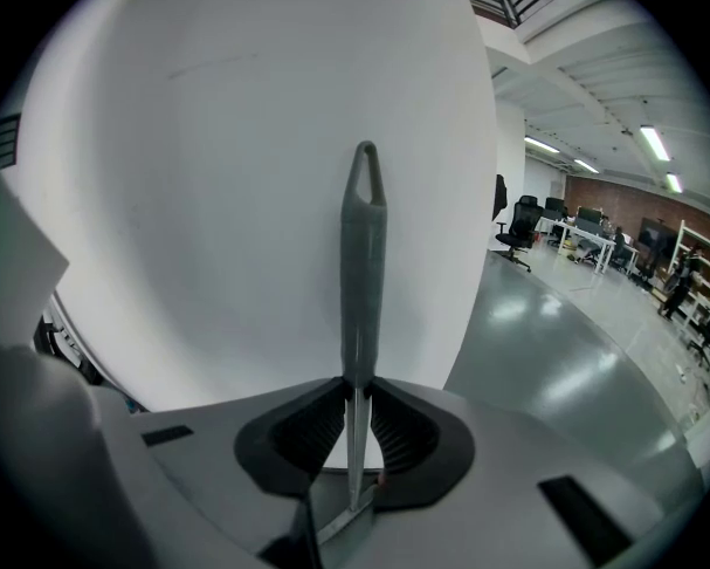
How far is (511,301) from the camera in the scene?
121.5cm

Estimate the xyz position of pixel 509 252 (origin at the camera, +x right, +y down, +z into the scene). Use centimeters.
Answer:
(275.7, -60.4, 251.8)

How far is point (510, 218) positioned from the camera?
2.505 metres

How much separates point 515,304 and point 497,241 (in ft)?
7.270

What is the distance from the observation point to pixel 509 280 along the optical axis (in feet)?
4.980

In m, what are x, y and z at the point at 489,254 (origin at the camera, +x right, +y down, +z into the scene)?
(1.988, -0.459, 2.210)

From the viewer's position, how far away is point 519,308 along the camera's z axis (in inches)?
43.79

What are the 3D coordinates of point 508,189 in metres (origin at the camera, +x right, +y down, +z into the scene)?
(2.695, -1.722, 2.302)

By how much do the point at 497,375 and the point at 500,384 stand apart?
0.059 meters

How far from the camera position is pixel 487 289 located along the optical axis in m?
1.418

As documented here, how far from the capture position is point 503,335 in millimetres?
923

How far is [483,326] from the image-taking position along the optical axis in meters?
1.033

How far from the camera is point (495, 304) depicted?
1209 mm

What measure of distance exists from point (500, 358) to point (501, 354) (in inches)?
1.62

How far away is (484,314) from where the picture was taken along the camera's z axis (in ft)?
3.717
